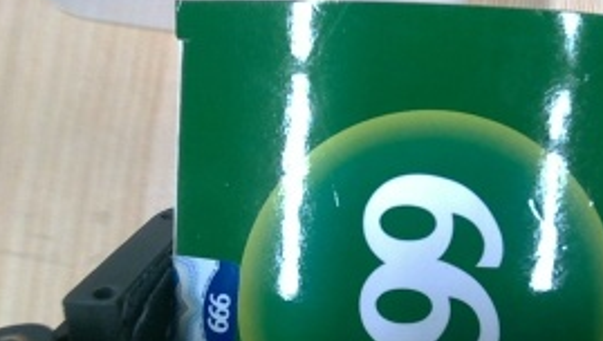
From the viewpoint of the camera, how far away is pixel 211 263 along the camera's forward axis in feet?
0.248

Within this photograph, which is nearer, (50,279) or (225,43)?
(225,43)

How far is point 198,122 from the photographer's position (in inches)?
3.00

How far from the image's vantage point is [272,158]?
0.074 metres

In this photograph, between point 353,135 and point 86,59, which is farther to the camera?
point 86,59

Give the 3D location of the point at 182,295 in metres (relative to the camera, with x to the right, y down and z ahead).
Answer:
(-0.018, 0.019, 0.077)

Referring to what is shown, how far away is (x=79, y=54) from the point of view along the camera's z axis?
21.2 centimetres

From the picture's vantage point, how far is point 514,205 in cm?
6.8

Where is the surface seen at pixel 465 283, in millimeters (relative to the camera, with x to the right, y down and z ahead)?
(24, 17, 69)

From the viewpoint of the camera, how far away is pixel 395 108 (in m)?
0.071

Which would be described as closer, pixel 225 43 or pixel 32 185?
pixel 225 43

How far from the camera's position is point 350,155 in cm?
7.2

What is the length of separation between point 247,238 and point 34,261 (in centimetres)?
16.5

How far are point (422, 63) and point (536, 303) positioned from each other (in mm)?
39

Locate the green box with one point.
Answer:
(429, 232)

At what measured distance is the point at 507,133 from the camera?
0.224 ft

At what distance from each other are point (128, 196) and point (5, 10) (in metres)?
0.095
